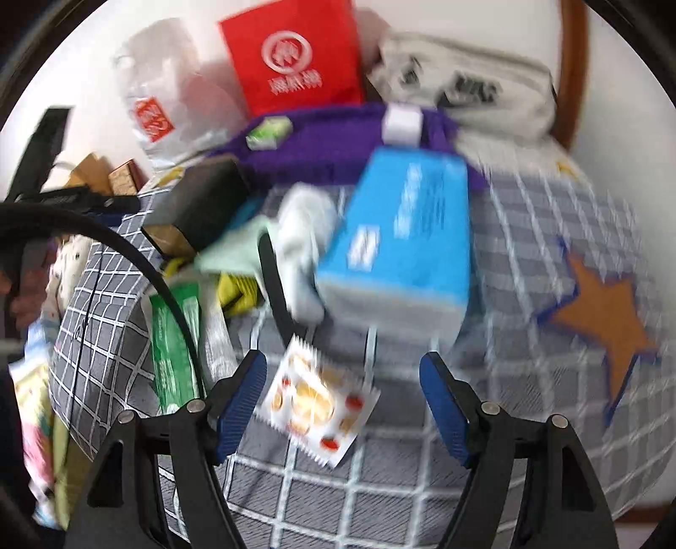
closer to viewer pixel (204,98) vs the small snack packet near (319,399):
small snack packet near (319,399)
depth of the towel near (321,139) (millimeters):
356
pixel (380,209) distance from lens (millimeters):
165
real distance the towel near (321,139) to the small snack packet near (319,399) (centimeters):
36.6
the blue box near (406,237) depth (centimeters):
14.7
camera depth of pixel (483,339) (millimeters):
159
